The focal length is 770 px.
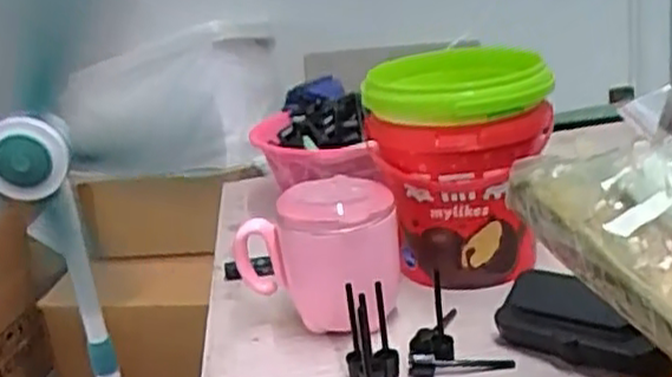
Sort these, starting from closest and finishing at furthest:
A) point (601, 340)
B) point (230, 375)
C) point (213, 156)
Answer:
point (601, 340) → point (230, 375) → point (213, 156)

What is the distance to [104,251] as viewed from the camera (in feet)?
5.829

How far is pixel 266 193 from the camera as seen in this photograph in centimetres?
78.8

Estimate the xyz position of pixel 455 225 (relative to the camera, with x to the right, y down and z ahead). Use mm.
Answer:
(83, 25, 539)

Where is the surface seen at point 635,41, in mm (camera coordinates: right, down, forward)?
(632, -308, 1626)

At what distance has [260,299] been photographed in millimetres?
564

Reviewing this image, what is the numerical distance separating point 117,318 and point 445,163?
129.7 cm

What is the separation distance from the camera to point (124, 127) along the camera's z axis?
197.9 centimetres

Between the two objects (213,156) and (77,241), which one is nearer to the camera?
(77,241)

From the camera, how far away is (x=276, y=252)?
0.534 m

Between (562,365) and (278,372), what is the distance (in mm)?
176

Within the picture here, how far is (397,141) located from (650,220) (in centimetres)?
28.0

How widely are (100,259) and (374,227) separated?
4.706 feet

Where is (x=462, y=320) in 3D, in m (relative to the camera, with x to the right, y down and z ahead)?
(0.087, 0.091, 0.529)

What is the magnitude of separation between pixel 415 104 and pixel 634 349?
0.672ft

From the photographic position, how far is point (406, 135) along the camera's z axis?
532 mm

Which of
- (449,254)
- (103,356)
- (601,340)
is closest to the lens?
(601,340)

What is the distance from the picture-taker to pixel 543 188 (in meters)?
0.334

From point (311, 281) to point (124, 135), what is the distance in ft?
5.155

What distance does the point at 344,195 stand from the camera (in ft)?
1.641

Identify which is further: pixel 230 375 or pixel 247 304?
pixel 247 304

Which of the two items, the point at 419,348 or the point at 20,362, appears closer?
the point at 419,348

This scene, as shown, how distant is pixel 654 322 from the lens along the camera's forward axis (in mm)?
241
